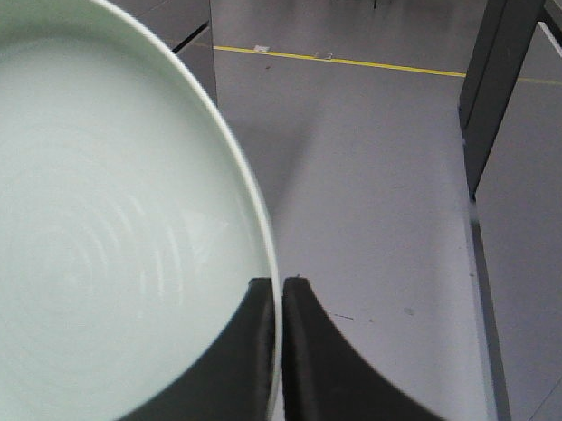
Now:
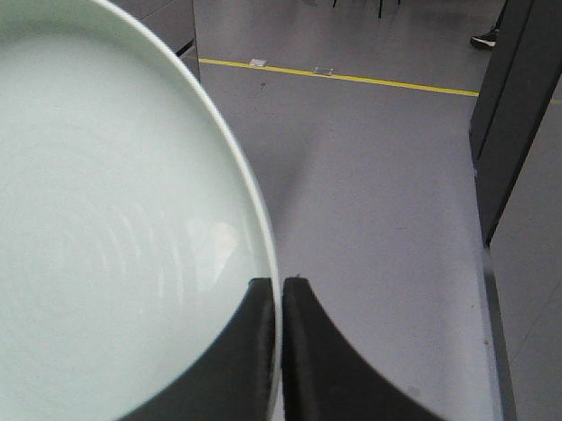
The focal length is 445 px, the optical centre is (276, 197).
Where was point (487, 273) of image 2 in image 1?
[472, 221]
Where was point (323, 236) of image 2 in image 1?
[328, 195]
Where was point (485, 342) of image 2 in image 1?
[470, 275]
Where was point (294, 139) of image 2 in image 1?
[298, 115]
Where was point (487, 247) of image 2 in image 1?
[473, 201]
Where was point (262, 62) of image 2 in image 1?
[266, 48]
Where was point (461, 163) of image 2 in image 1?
[450, 134]
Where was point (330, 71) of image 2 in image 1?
[330, 56]
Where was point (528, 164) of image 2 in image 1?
[506, 120]
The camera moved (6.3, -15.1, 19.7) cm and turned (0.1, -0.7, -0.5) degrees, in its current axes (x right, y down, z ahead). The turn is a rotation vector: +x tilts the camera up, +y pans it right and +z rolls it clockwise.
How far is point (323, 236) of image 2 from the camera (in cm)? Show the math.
In image 1: (328, 195)
Lens distortion: small
With the camera's turn undone = (328, 195) rotated by (-0.1, 0.7, 0.5) degrees = (334, 196)
Disparity in y = 196 − 236 = -40 px
Pixels from centre = 196 − 197 = -1 px
Depth = (focal length × move down − pixels from centre × move ahead) ÷ disparity = (445 × (-15.1) − (-1) × 19.7) ÷ (-40) = (-6719.5 − (-19.7)) ÷ (-40) = -6699.8 ÷ (-40) = 167.5 cm
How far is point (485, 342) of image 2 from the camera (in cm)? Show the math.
In image 1: (470, 275)
Lens distortion: small
With the camera's turn undone = (470, 275) rotated by (-0.1, 0.7, 0.5) degrees = (476, 278)
Disparity in y = 278 − 342 = -64 px
Pixels from centre = 278 − 197 = 81 px
Depth = (focal length × move down − pixels from centre × move ahead) ÷ disparity = (445 × (-15.1) − 81 × 19.7) ÷ (-64) = (-6719.5 − 1595.7) ÷ (-64) = -8315.2 ÷ (-64) = 129.9 cm
